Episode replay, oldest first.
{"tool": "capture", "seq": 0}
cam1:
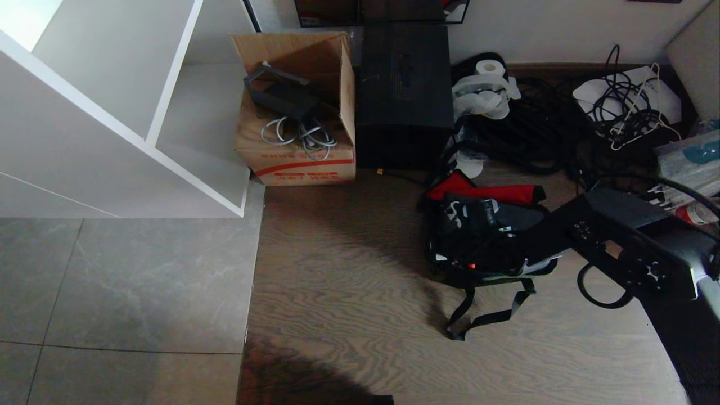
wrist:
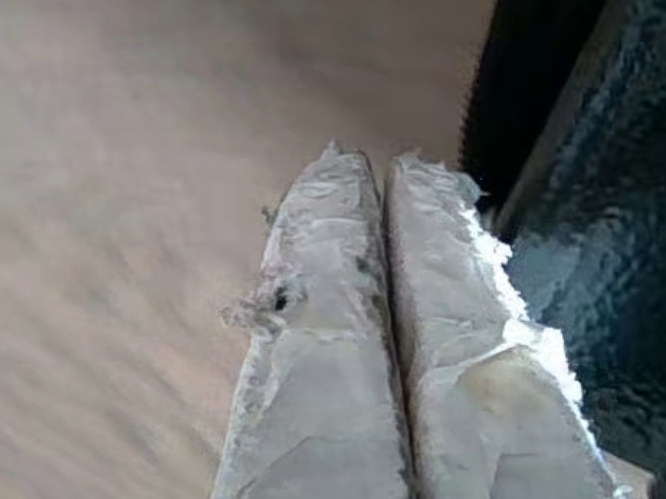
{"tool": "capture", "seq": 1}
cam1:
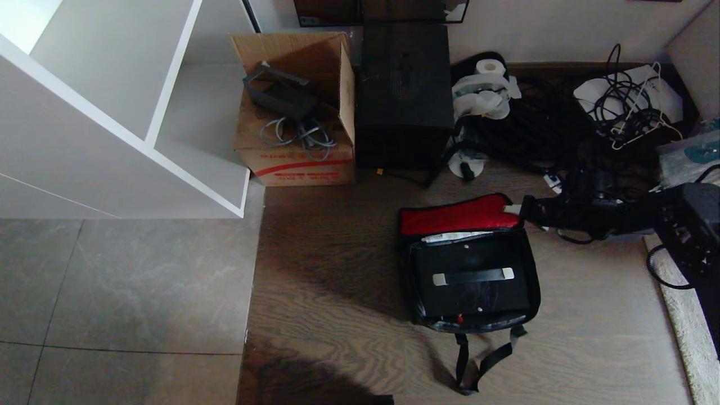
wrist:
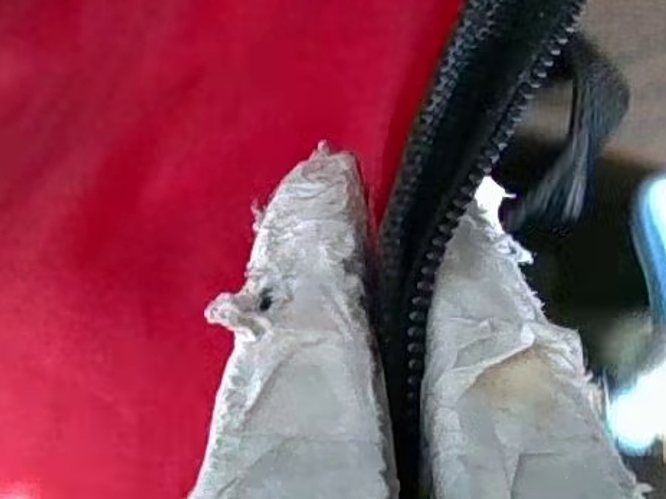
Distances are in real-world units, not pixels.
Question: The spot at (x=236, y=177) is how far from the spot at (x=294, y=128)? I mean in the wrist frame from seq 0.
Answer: 2.5 centimeters

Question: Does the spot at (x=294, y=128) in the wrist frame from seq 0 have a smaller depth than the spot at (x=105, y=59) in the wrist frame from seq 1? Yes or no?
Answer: Yes

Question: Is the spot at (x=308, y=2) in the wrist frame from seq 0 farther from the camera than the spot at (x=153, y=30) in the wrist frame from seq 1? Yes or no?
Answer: No

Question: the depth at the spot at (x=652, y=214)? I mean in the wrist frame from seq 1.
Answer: 25.6 centimeters

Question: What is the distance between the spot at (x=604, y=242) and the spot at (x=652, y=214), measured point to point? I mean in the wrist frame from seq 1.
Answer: 1.5 centimeters

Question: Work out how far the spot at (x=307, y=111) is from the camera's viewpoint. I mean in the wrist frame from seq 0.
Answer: 27.0 centimeters

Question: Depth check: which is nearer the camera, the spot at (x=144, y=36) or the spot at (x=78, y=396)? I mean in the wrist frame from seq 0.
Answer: The spot at (x=144, y=36)

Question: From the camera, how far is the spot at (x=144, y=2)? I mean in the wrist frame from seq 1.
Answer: 33.1 centimeters

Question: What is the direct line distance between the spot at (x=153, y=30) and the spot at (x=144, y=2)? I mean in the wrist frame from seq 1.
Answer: 1.3 centimeters

